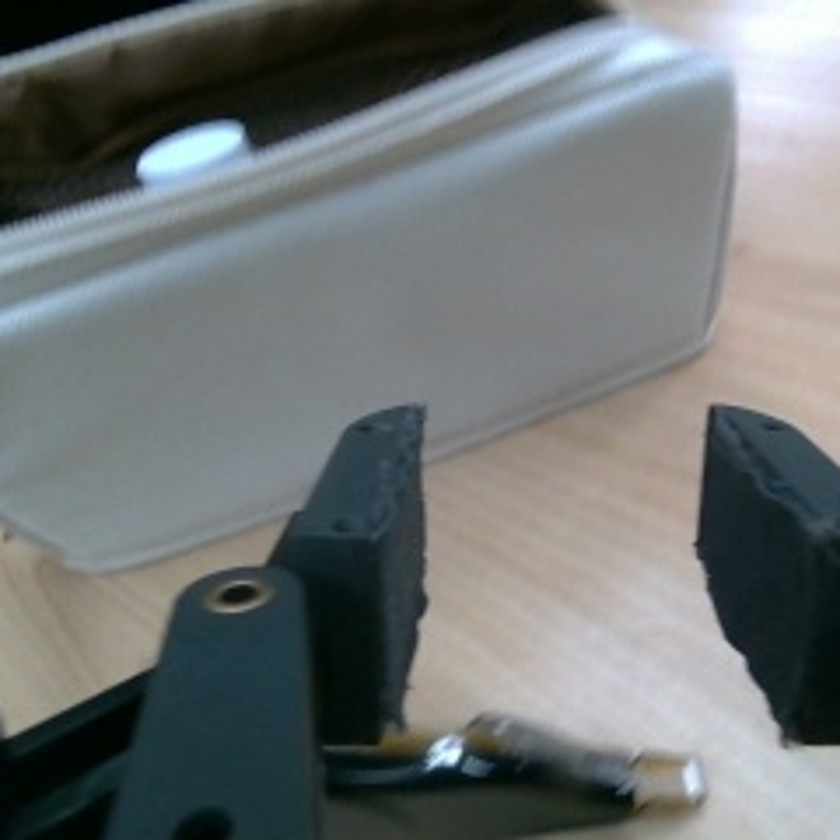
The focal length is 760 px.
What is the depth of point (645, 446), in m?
0.217
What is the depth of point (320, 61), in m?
0.198
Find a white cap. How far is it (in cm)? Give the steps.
Pixel: (197, 148)
Endpoints: (139, 169), (242, 135)
Size in the image = sqrt((242 - 139)^2 + (169 - 135)^2) = 108 px
Physical size: about 2.3 cm
Distance from the camera = focal length * physical size / size in the image = 760 * 2.3 / 108 = 16.2 cm
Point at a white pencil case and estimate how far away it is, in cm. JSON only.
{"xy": [120, 341], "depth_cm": 15.3}
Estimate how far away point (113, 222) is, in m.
0.136
